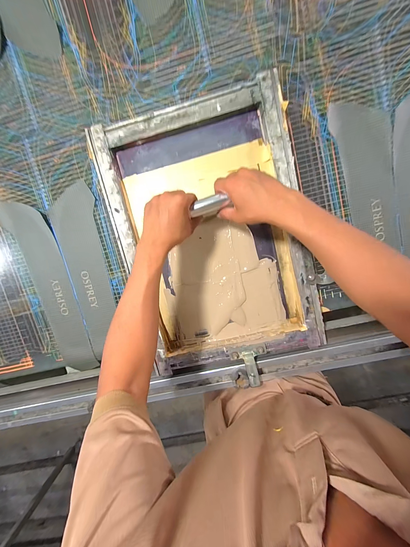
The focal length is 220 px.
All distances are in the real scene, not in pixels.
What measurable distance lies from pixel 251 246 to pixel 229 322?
185mm

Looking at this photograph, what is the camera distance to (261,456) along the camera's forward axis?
9.16 inches

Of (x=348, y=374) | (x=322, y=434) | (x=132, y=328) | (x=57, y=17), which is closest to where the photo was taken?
(x=322, y=434)

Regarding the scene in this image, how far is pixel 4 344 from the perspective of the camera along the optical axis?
0.569 metres

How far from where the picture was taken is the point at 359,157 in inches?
17.24

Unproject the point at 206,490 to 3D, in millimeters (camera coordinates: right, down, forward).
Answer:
(1, 217, 217)

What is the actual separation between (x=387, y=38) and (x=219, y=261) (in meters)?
0.529

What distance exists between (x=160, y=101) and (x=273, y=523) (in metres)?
0.649

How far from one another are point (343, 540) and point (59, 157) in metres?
0.708

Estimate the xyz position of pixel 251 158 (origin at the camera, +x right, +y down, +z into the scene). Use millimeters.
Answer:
(100, -245, 461)

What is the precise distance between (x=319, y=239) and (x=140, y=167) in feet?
1.313

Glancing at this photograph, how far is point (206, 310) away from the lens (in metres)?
0.516

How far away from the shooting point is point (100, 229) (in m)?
0.508

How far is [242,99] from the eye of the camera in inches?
16.66

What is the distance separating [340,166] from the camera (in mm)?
451

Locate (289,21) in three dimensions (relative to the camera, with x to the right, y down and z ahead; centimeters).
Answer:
(16.4, -48.9, 41.9)

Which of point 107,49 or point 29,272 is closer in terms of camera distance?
point 107,49

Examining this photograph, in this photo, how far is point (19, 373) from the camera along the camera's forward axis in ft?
1.917

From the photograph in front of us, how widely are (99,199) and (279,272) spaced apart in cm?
44.5

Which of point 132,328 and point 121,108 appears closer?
point 132,328

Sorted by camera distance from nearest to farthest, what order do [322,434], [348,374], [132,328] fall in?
[322,434] → [132,328] → [348,374]

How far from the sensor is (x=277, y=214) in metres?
0.304

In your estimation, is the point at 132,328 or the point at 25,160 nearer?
the point at 132,328
